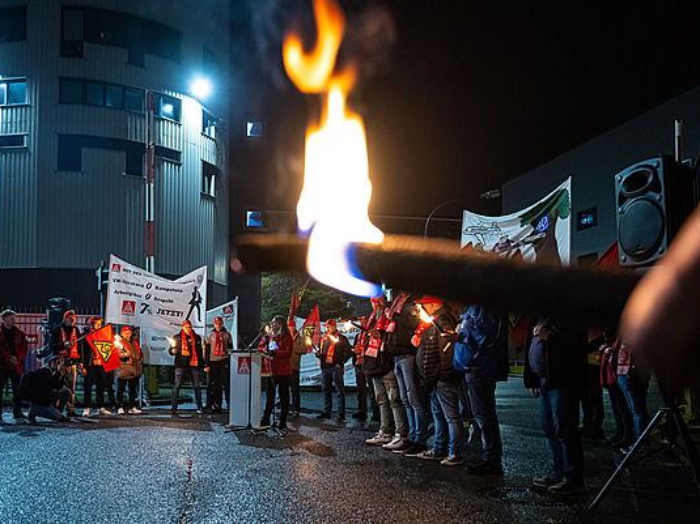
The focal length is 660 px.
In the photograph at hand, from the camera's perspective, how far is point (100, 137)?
29.0 metres

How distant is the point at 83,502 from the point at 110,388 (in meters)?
8.88

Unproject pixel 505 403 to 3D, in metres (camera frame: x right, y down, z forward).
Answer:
(3.95, 3.58, 16.62)

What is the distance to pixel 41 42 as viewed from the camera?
2846cm

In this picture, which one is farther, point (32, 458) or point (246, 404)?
point (246, 404)

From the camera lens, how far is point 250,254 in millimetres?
1108

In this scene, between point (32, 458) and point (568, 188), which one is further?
point (568, 188)

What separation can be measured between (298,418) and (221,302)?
21517mm

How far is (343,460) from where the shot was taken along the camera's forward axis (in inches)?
315

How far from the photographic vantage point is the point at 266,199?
23.6 m

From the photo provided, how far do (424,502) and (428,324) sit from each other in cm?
290

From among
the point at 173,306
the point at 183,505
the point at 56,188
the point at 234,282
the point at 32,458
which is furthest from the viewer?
the point at 234,282

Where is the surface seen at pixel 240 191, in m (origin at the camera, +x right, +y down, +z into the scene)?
(-5.84, -3.75, 34.93)

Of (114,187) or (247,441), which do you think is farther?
(114,187)

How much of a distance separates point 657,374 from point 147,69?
1263 inches

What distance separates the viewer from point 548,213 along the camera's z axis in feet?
35.7

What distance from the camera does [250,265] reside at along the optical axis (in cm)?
112

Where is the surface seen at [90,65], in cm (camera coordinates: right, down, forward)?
(-1132, -857, 2881)

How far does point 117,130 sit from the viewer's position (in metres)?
29.1

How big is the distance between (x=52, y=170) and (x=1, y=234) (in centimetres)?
343

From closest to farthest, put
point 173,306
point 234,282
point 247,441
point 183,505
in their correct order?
point 183,505 → point 247,441 → point 173,306 → point 234,282

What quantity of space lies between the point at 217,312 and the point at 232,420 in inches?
290

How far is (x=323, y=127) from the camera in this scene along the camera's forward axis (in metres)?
2.87
